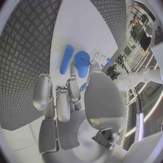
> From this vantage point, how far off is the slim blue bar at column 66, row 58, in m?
0.082 metres
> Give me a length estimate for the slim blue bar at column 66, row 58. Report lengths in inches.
1.9 inches
